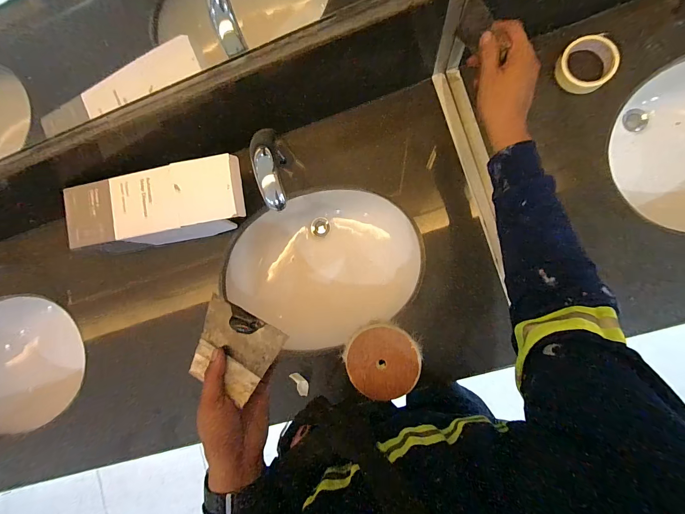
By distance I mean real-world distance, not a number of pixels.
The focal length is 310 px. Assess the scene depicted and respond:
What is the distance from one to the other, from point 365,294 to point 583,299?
51.8cm

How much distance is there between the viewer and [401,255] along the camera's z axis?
76.6cm

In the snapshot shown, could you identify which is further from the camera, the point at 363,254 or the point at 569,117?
the point at 363,254

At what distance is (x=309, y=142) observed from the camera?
643mm

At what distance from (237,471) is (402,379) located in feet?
1.022

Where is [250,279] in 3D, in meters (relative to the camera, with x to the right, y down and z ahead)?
(-0.233, 0.057, 0.785)

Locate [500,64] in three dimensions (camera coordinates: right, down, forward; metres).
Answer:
(0.205, -0.249, 0.402)

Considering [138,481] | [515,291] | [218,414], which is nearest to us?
[218,414]

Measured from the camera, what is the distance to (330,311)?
0.843 meters

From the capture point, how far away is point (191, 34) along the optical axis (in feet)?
2.649

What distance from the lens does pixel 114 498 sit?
5.063 feet

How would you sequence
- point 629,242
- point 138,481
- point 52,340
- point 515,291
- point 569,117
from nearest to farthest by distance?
point 515,291 → point 629,242 → point 569,117 → point 52,340 → point 138,481

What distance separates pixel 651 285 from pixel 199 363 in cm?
75.1

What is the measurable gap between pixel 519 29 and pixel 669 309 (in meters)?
0.559

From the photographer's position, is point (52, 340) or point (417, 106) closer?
point (417, 106)

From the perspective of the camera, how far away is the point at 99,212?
604 millimetres

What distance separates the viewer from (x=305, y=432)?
1.368 feet

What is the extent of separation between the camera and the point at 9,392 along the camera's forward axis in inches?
35.73

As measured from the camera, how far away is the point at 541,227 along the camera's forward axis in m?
0.382

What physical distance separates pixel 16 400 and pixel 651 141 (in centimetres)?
185.9

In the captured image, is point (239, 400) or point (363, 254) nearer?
point (239, 400)

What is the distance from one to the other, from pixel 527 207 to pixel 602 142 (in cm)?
34.7

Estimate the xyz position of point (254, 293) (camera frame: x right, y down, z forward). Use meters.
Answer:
(-0.225, 0.094, 0.791)
